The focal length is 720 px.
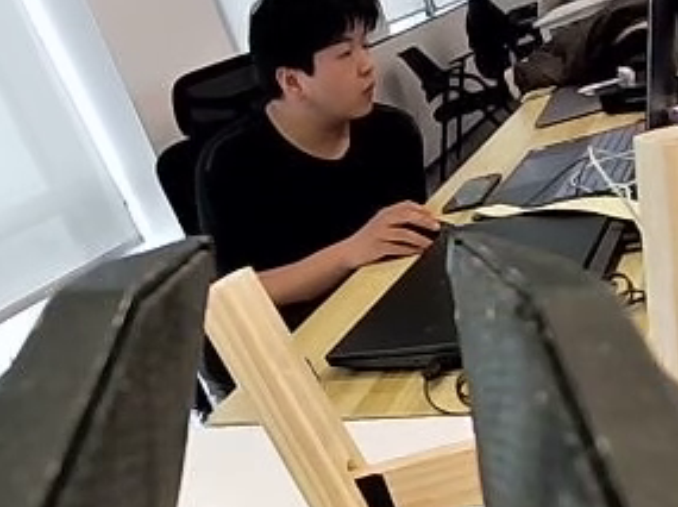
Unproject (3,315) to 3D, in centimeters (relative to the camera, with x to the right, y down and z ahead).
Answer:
(-76.0, 13.8, 164.1)

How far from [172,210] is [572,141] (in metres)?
0.89

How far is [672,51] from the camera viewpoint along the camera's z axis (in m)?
1.01

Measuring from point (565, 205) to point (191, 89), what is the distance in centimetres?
102.7

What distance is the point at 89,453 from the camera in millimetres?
63

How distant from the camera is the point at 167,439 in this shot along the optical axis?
8.3cm

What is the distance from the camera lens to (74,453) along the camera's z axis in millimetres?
62

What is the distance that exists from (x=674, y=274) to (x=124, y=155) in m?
1.66

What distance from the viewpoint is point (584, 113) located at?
1463mm

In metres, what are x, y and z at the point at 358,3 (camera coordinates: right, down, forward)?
(0.031, -0.410, 1.159)

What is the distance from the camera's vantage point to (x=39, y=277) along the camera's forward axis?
67.88 inches

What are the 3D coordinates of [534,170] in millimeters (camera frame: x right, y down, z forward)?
(321, -138, 1186)

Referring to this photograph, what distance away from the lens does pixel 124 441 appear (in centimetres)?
7.0

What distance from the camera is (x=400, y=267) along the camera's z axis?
98.5cm

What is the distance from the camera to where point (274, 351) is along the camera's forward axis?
0.30m

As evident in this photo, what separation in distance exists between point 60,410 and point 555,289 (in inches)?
1.95
